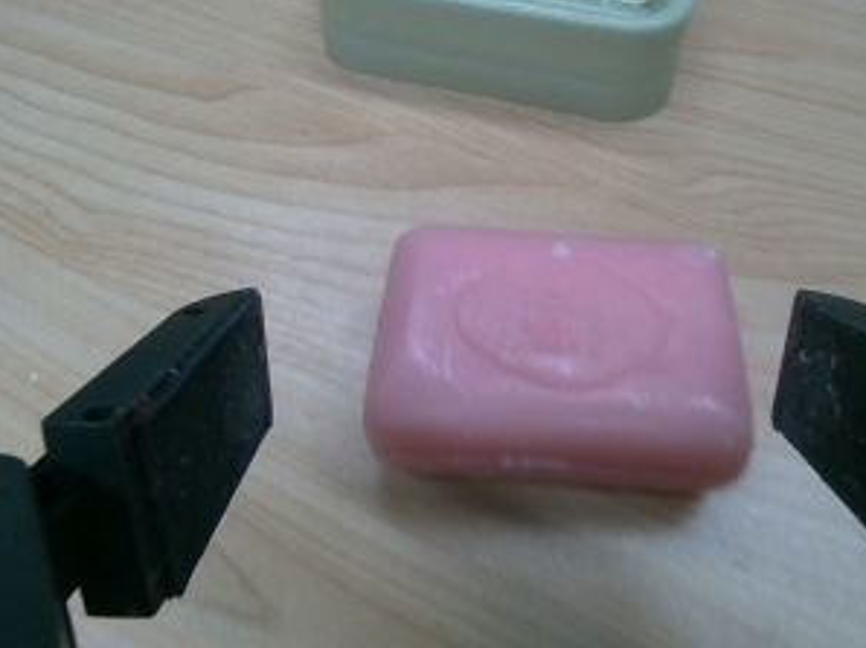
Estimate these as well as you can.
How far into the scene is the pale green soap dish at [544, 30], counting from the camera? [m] roughly 0.189 m
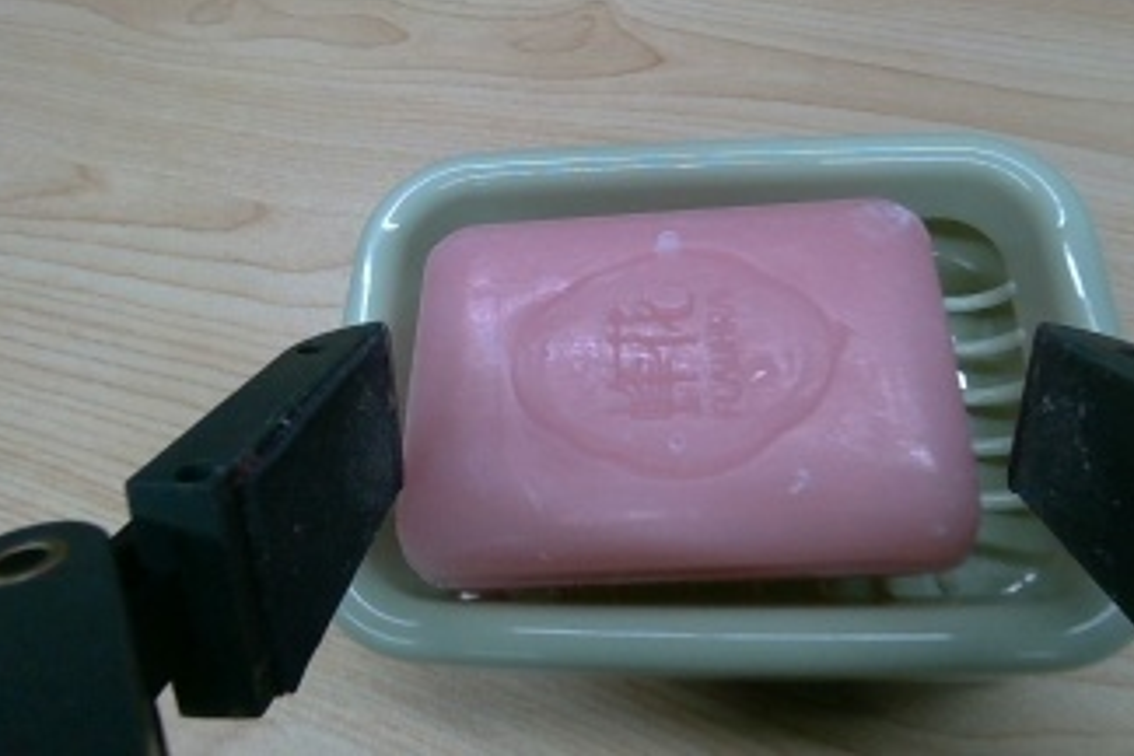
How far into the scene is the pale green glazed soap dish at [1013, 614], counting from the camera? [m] roughly 0.101 m
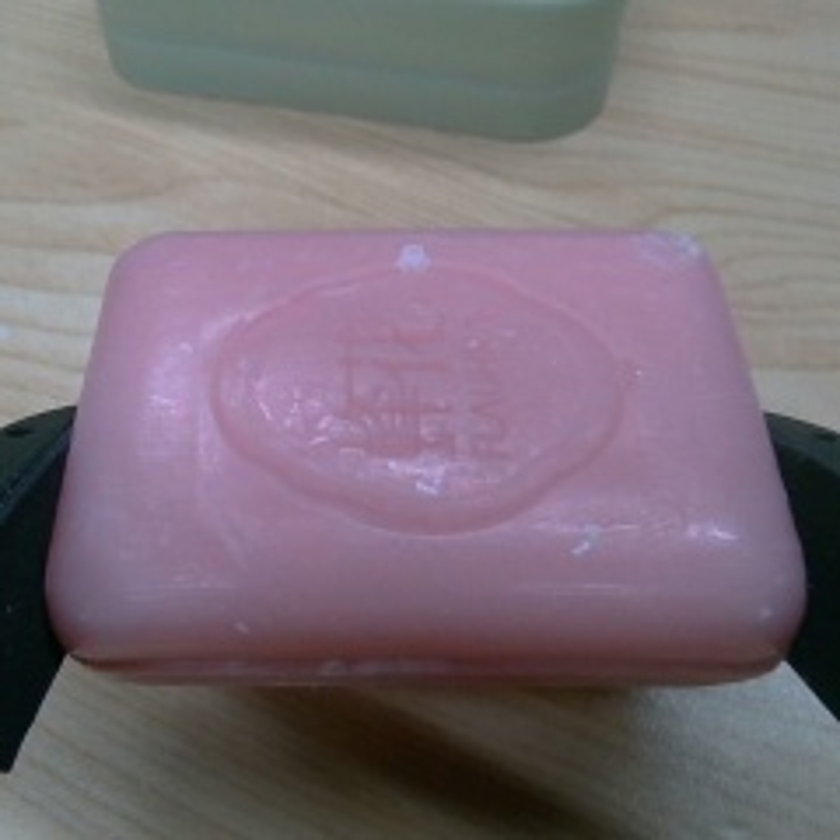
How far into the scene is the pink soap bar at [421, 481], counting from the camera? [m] roughly 0.075 m
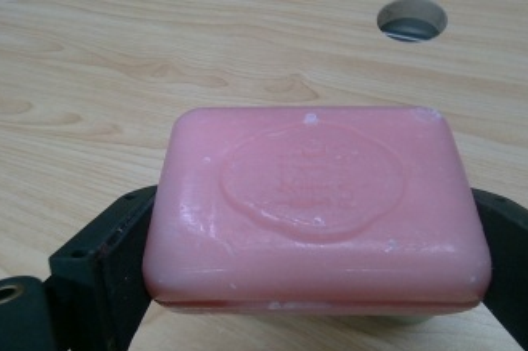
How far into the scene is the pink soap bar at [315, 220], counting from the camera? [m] roughly 0.076 m
